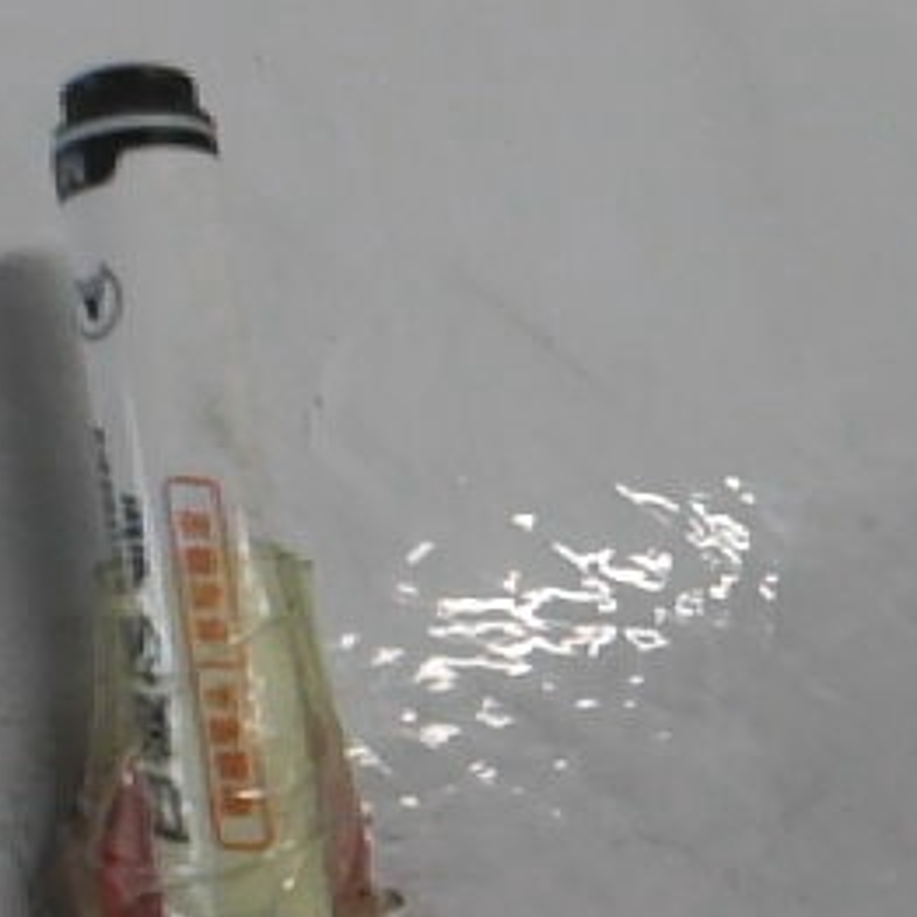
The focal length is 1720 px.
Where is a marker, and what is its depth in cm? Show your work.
Location: (204, 649)
Endpoints: (149, 816), (322, 789)
Apparent span = sqrt((322 - 149)^2 + (816 - 789)^2) = 175 px
Physical span: about 1.6 cm
Depth = focal length * physical span / apparent span = 1720 * 1.6 / 175 = 15.7 cm
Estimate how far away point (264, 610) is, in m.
0.157
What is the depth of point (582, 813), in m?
0.205
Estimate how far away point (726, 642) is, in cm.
22.5
